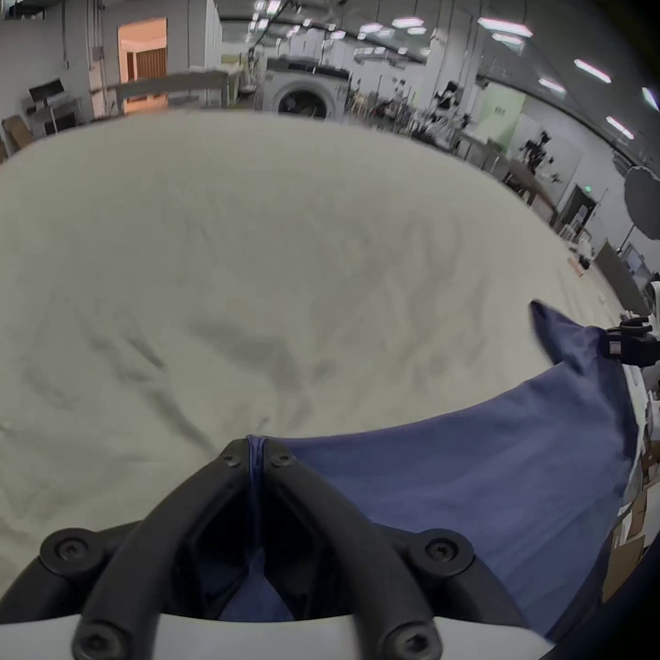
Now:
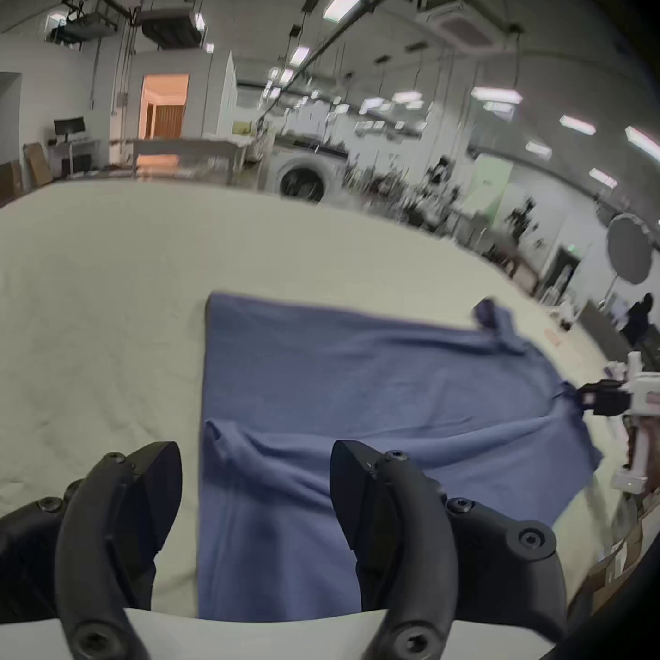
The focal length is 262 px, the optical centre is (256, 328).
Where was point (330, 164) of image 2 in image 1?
[330, 86]
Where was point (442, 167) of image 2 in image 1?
[450, 92]
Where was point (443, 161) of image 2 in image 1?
[451, 87]
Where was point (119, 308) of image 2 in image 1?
[111, 234]
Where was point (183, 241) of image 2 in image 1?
[178, 162]
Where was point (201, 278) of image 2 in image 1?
[200, 192]
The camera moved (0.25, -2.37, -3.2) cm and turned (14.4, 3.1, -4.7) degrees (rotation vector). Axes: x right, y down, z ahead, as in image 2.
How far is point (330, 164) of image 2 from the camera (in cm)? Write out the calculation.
Same point in image 1: (330, 86)
Lens distortion: too large to triangulate
Estimated depth ≈ 165.9 cm
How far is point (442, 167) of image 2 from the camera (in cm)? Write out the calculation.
Same point in image 1: (450, 92)
Lens distortion: too large to triangulate
Estimated depth ≈ 339.2 cm
